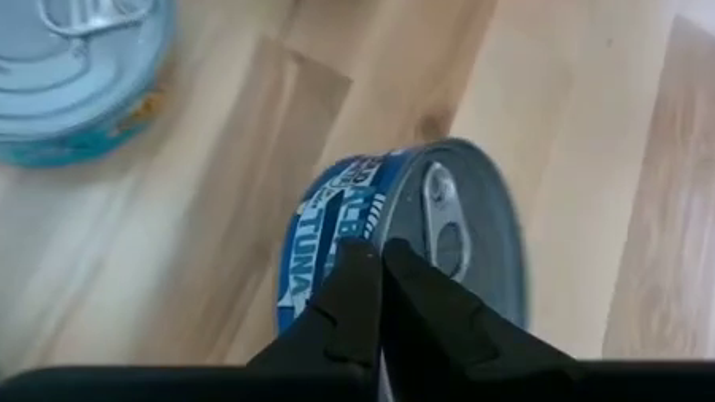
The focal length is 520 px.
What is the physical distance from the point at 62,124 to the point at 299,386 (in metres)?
0.134

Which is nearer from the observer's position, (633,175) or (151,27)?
(151,27)

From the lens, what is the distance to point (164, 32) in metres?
0.153

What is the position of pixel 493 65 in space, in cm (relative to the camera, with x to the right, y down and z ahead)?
(5.8, -5.8, 22.2)

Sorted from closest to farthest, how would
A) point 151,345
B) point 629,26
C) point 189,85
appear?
point 151,345
point 189,85
point 629,26

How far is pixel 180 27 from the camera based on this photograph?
18.6 centimetres

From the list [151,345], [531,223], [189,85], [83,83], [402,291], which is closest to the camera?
[402,291]

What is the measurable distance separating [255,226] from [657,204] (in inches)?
6.84

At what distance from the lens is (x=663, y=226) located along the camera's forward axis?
22.9 centimetres

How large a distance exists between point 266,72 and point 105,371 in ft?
0.555

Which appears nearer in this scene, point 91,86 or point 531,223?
point 91,86

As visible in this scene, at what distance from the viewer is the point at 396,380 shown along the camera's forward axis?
3.49 inches

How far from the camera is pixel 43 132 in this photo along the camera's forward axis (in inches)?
5.36

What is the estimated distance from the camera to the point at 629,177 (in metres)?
0.230

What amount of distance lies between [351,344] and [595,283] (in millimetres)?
178

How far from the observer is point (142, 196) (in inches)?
6.71

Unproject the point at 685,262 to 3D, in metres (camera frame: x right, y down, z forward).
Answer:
(0.140, 0.026, 0.228)

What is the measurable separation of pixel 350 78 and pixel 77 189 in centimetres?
10.7

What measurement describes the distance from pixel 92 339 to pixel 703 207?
0.253 meters

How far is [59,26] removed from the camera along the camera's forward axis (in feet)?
0.468

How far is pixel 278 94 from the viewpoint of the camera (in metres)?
0.192

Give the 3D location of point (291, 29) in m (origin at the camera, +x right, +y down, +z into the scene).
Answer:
(-0.026, -0.068, 0.199)
